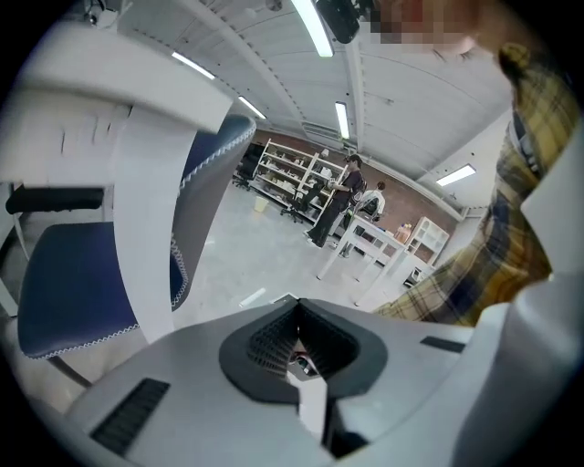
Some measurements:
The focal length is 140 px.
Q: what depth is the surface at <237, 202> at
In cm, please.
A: That's 264.8 cm.
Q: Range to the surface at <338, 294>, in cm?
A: 137.1 cm or so.
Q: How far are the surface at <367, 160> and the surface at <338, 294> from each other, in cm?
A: Roughly 388.1 cm.
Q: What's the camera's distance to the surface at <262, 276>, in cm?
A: It's roughly 108.9 cm from the lens.
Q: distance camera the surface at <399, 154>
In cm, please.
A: 275.6 cm.
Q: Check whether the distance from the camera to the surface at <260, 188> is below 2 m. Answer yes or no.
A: no
